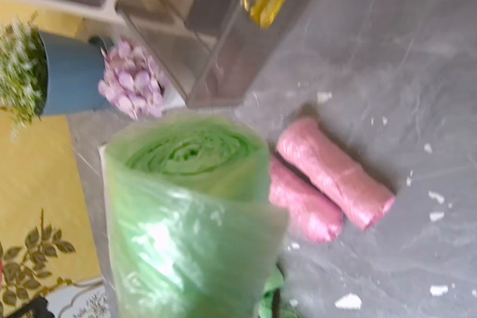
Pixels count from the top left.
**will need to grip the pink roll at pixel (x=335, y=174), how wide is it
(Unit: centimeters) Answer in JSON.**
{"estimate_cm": 3.5}

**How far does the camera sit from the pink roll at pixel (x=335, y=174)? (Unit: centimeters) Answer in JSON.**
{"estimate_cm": 26.5}

